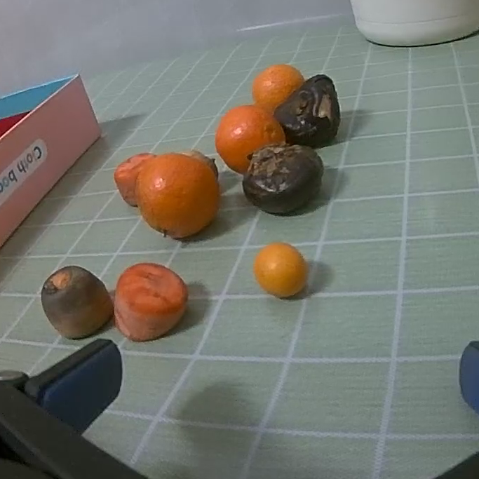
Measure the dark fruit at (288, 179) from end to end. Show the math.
Real size ≈ 3.8 cm
Opposite edges: (245, 174), (320, 183)
Size in the image = √((320 - 245)² + (183 - 174)²) = 76 px
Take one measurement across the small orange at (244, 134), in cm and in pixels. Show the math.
Real size ≈ 3.7 cm
Opposite edges: (219, 155), (271, 113)
Size in the image = √((271 - 219)² + (155 - 113)²) = 67 px
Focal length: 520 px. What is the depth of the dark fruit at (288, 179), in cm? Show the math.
Distance from the camera = focal length · real size / size in the image = 520 · 3.8 / 76 = 26.0 cm
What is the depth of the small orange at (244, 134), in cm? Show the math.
Distance from the camera = focal length · real size / size in the image = 520 · 3.7 / 67 = 28.7 cm
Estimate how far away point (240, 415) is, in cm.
16.2
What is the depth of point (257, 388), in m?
0.172
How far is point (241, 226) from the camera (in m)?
0.261
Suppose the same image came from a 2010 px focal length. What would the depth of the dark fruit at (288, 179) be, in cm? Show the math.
Distance from the camera = focal length · real size / size in the image = 2010 · 3.8 / 76 = 100.5 cm
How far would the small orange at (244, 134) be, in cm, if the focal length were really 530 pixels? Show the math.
Distance from the camera = focal length · real size / size in the image = 530 · 3.7 / 67 = 29.3 cm
